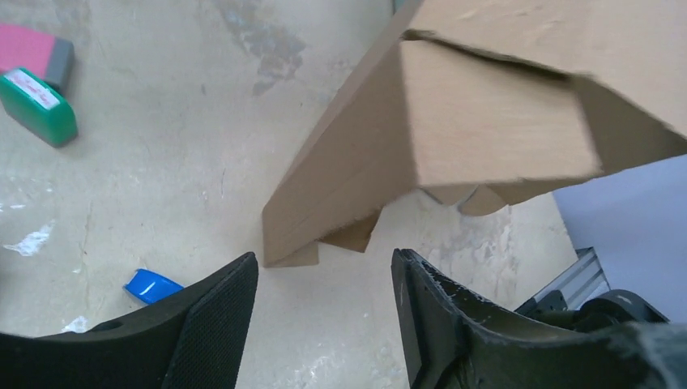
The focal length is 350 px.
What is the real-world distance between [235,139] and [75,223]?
152mm

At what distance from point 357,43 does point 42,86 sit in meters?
0.38

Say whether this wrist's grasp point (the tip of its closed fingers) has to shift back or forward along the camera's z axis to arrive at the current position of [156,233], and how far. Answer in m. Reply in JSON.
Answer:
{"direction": "forward", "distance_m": 0.142}

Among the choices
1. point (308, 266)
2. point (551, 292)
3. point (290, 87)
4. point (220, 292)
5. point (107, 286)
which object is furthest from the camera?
point (551, 292)

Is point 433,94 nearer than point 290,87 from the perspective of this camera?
Yes

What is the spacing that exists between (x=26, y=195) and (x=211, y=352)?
0.848 ft

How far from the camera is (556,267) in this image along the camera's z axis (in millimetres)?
632

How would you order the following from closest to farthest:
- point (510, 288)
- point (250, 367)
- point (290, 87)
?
point (250, 367)
point (290, 87)
point (510, 288)

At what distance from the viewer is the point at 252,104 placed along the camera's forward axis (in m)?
0.38

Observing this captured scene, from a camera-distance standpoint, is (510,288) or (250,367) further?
(510,288)

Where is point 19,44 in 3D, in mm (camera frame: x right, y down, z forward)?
(-246, -114, 257)

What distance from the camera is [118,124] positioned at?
298 mm

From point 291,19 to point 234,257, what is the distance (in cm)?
31.2

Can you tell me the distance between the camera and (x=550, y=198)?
27.40 inches

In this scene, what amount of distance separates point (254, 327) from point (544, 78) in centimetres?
29.2

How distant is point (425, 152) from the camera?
0.11 meters

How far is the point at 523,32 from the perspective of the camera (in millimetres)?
122

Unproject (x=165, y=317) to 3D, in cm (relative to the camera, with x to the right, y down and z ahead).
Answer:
(-4.2, 2.7, 7.9)

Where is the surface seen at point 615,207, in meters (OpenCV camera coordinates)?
(0.520, 0.020, 0.672)

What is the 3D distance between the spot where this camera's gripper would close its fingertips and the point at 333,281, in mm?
231

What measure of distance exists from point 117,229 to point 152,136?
3.47 inches

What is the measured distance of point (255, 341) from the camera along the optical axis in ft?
1.01

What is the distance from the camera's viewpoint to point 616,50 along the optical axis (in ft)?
0.40

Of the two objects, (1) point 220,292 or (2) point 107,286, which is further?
(2) point 107,286

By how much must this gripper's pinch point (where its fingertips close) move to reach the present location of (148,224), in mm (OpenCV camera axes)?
(-159, -2, 140)

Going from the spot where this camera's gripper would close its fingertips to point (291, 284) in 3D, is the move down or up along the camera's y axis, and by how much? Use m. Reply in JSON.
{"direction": "down", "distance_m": 0.062}

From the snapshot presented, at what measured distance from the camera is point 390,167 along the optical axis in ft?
0.42
